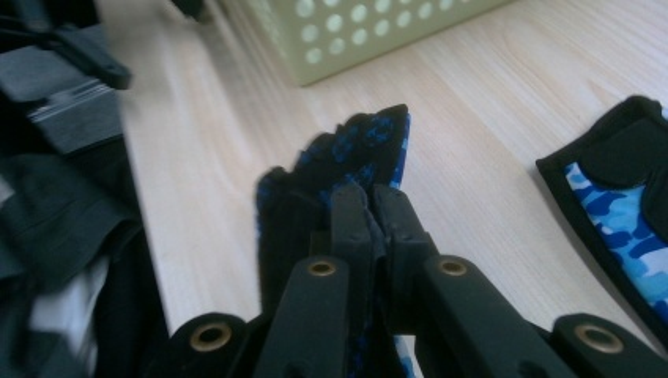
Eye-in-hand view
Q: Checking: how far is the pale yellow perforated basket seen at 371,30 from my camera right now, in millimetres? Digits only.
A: 201
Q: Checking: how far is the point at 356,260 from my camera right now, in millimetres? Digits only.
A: 76
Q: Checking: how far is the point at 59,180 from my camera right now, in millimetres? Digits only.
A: 316
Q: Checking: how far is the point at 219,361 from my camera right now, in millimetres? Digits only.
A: 51
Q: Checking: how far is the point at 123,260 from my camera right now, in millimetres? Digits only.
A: 271
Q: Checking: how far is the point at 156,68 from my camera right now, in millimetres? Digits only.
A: 246
